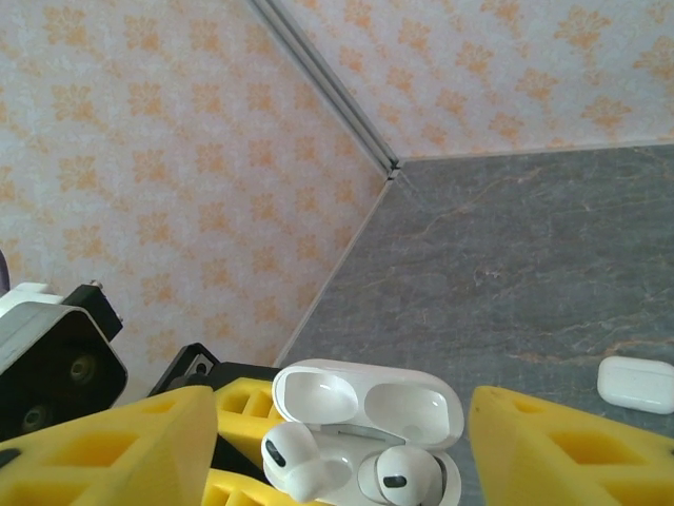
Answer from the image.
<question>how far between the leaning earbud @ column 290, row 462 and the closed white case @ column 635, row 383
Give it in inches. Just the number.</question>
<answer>14.5</answer>
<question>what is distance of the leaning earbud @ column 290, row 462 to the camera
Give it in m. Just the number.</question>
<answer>0.114</answer>
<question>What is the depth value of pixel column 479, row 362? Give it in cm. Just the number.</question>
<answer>47.8</answer>
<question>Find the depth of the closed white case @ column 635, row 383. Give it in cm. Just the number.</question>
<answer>35.7</answer>
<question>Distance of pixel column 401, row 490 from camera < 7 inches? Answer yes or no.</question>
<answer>yes</answer>
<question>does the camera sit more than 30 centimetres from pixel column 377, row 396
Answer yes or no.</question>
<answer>no</answer>
